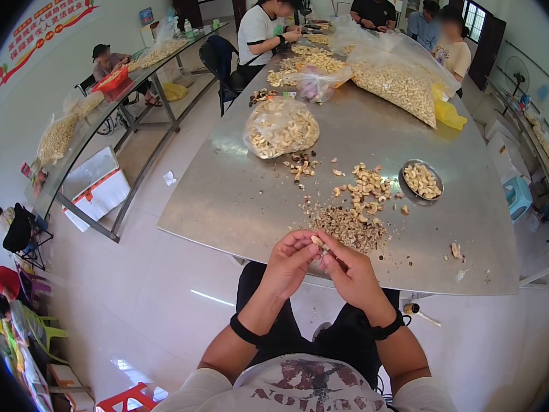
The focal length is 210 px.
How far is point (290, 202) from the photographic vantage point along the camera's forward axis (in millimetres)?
493

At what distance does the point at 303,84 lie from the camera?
0.690 metres

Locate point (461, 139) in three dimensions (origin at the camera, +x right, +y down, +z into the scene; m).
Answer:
(0.765, -0.271, 0.575)

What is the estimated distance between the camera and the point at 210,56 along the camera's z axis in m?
1.061

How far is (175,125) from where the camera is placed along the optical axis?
1550 millimetres

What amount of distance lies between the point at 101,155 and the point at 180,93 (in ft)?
3.508

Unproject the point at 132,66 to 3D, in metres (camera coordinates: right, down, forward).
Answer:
(-1.162, -1.107, 1.121)

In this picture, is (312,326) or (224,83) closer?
(312,326)

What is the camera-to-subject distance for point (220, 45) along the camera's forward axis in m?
1.108

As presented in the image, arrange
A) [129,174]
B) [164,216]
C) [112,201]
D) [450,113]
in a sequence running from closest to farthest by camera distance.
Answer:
[164,216], [450,113], [112,201], [129,174]

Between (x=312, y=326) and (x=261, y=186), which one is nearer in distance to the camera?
(x=261, y=186)

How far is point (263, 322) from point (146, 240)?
1.116m

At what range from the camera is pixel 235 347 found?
313 millimetres

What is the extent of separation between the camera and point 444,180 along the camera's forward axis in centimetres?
48.5

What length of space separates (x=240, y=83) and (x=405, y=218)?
53.75 inches

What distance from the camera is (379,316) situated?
26.7cm

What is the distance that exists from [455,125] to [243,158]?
83.2 cm

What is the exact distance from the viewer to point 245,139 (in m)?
0.562

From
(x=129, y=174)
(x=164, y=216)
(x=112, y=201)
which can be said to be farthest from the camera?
(x=129, y=174)

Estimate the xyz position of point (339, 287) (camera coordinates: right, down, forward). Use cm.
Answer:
(9.8, 12.5, 29.5)

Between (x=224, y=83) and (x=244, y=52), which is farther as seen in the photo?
(x=224, y=83)

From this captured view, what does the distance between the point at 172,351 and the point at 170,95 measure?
7.800 ft

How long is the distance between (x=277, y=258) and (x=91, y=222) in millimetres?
1481
